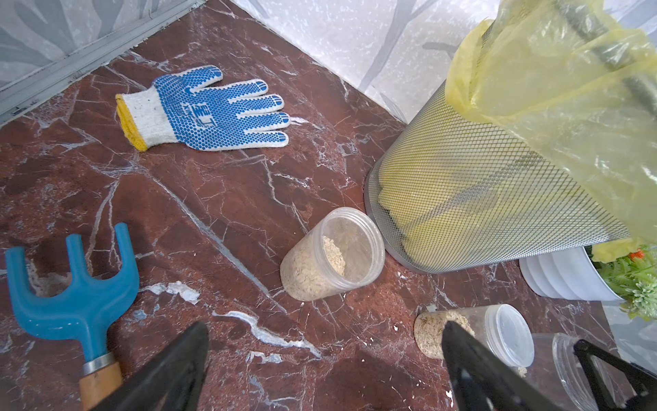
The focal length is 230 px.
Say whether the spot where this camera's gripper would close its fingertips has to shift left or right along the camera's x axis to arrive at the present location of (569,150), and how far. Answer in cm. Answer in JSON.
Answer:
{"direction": "right", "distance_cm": 15.7}

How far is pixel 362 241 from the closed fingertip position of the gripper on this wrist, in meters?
0.122

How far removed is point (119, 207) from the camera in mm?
238

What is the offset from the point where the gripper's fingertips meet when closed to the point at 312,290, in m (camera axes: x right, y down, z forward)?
(-0.015, 0.029, 0.130)

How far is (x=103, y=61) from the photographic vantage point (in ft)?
0.968

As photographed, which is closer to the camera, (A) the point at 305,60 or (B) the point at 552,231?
(B) the point at 552,231

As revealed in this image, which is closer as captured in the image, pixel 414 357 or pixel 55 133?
pixel 55 133

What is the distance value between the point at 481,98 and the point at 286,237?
244mm

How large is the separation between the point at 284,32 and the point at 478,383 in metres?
0.600

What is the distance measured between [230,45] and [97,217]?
33.0 centimetres

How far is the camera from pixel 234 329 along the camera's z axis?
0.781ft

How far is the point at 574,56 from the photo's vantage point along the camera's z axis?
136mm

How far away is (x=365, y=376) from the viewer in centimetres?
27.4

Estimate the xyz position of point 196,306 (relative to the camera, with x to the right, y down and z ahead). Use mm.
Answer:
(-132, 96, 232)

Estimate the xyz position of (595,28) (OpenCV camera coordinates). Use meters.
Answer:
(0.158, -0.097, 0.135)

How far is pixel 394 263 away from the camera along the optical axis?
362 mm

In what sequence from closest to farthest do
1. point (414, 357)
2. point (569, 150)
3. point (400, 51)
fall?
point (569, 150)
point (414, 357)
point (400, 51)

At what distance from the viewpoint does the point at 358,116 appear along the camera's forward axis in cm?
47.5

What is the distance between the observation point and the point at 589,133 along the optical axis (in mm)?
139

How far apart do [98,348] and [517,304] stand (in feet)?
2.032

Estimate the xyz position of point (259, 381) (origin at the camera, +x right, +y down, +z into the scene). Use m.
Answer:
(-0.067, 0.165, 0.229)

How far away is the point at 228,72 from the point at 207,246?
27.2cm

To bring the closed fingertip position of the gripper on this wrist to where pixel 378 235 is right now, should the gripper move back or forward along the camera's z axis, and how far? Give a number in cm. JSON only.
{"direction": "forward", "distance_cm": 11.6}

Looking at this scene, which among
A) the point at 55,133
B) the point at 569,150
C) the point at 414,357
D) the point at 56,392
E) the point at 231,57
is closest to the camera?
the point at 569,150

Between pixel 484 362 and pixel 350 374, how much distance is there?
0.242m

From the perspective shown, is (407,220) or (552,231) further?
(407,220)

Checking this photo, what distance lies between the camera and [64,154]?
23.6 cm
